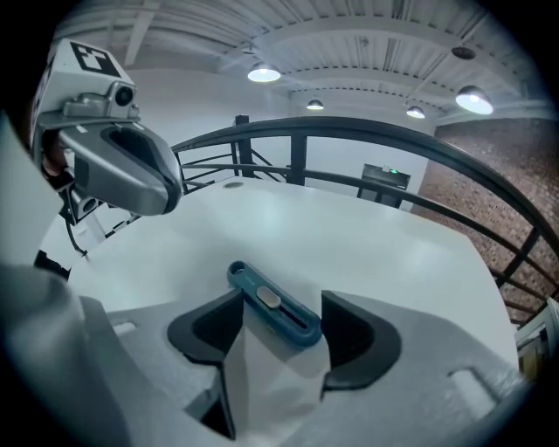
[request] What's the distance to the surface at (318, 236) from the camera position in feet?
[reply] ~0.6 feet
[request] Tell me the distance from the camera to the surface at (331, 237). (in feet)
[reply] ~0.6 feet
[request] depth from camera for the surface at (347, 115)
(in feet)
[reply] ~11.6 feet
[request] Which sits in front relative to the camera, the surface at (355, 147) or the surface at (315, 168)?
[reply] The surface at (355, 147)
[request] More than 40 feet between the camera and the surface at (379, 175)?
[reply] No
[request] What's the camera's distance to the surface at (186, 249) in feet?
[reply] ~0.6 feet
